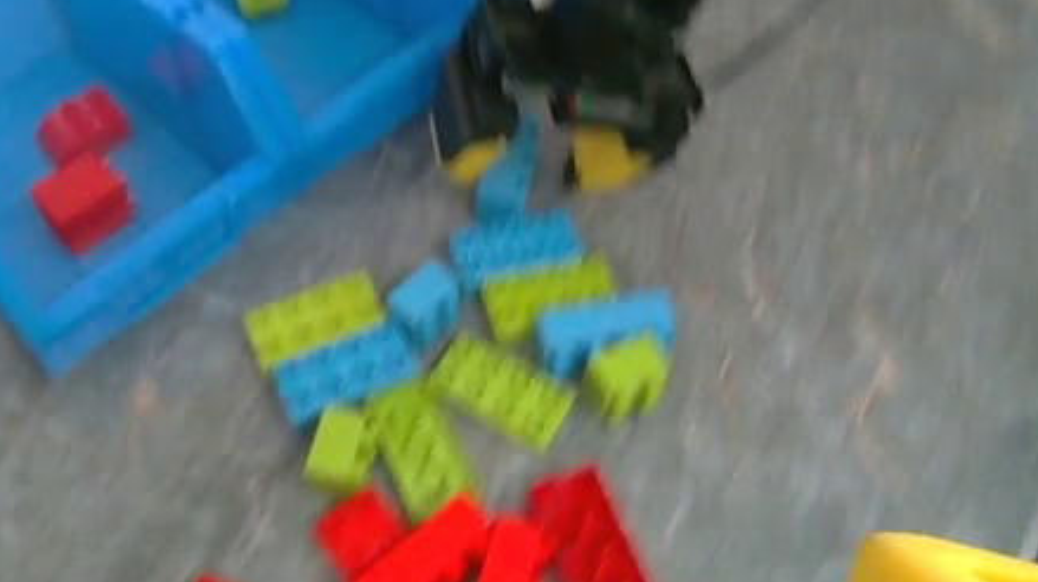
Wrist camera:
(1) Horizontal centring check: should the small red studded plastic brick at (83,202) move left or right, with the camera held still?
Solution: right
(2) Estimate the width of the small red studded plastic brick at (83,202): is it above 9 centimeters? Return a boolean.
Solution: False
